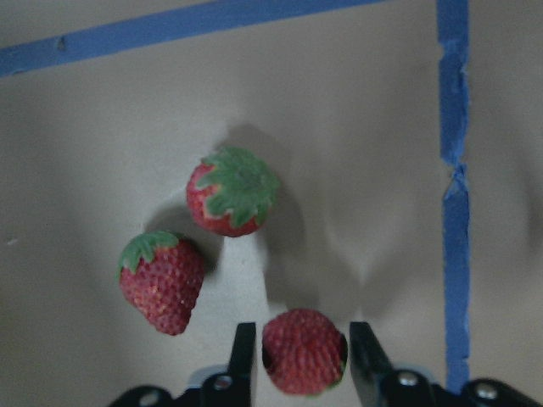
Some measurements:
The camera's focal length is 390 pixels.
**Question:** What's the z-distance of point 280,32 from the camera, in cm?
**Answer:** About 13.7 cm.

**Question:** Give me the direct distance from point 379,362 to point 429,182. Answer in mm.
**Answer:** About 67 mm.

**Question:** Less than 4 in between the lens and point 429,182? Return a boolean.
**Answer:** False

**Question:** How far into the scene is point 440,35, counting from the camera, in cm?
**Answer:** About 13.2 cm.

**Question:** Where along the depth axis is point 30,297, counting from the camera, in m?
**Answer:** About 0.184 m.

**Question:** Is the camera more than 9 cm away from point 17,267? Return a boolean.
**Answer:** True

